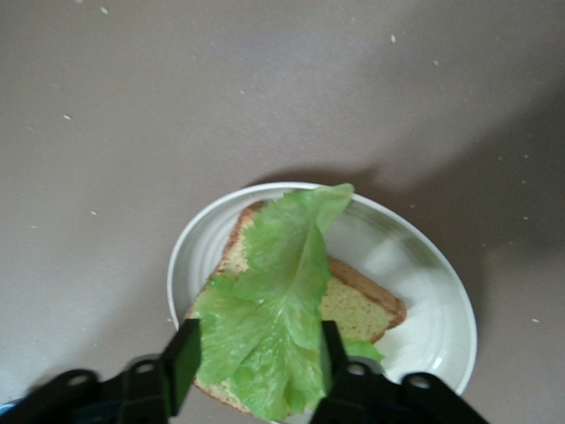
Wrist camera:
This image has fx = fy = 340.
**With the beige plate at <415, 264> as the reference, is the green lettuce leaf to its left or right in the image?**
left

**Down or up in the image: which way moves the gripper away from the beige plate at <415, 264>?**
down

